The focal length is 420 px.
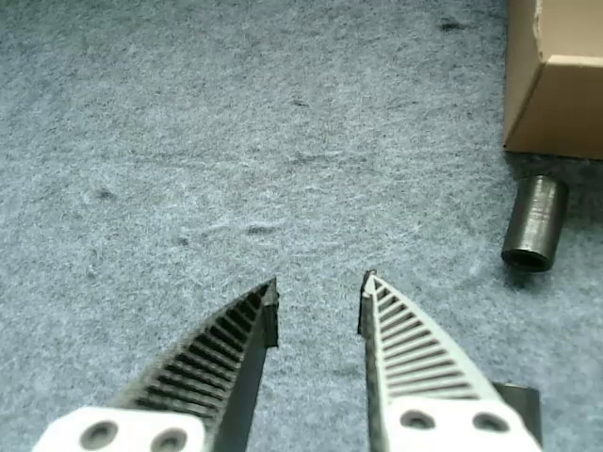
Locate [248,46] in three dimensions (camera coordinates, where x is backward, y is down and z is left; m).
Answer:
(-0.248, -0.104, 0.031)

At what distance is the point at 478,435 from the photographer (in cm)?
7.2

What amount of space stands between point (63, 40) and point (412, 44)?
0.224m

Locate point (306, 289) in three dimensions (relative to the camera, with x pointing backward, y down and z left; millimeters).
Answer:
(-178, 27, -2)

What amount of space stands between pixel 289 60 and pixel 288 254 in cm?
11.6

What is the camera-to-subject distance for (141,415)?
2.93 inches

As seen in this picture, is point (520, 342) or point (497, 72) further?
point (497, 72)

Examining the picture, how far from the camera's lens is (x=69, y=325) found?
19.1cm

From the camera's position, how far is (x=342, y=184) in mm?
197

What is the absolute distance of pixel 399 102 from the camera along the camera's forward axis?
0.211 meters

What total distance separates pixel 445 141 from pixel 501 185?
0.106 feet

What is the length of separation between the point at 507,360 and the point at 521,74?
10.9cm

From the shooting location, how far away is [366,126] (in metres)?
0.209

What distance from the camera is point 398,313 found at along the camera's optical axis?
0.346 ft

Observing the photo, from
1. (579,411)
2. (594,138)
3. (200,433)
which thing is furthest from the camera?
(594,138)

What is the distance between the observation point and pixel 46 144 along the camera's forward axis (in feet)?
0.796

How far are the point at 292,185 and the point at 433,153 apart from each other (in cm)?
6.7

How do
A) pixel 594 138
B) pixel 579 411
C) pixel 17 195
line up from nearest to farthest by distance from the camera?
pixel 579 411
pixel 594 138
pixel 17 195

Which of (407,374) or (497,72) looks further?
(497,72)

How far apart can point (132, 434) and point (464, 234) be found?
14.6 centimetres

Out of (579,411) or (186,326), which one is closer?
(579,411)

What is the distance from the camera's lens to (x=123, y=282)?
19.5 cm

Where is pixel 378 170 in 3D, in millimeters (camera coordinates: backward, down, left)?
(-197, -25, -36)
